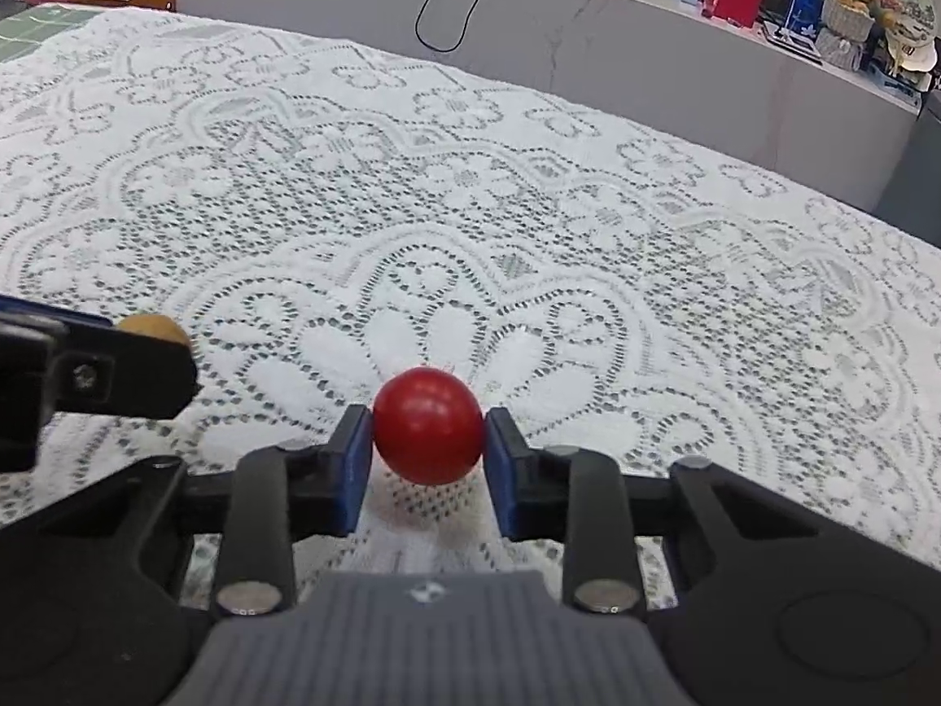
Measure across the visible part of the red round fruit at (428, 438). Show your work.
Actual size ≈ 2.8 cm
Edge pixels: (424, 367), (432, 486)
Size in the image = √((432 − 424)² + (486 − 367)²) = 119 px
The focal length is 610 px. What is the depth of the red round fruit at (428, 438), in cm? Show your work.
Distance from the camera = focal length × actual size ÷ size in the image = 610 × 2.8 ÷ 119 = 14.4 cm
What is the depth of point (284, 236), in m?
0.266
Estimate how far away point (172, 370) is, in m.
0.119
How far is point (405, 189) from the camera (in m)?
0.306
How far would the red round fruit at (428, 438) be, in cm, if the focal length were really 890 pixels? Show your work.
Distance from the camera = focal length × actual size ÷ size in the image = 890 × 2.8 ÷ 119 = 20.9 cm
